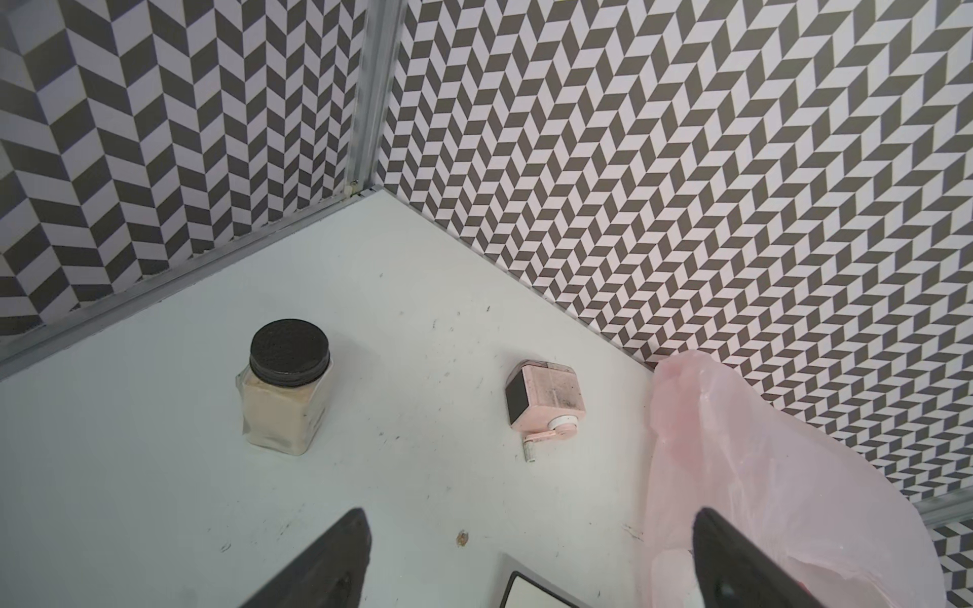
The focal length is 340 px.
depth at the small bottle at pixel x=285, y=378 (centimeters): 22.1
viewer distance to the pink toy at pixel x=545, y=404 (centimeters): 36.4
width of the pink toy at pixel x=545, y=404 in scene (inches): 3.4
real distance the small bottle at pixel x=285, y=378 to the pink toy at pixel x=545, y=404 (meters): 0.236
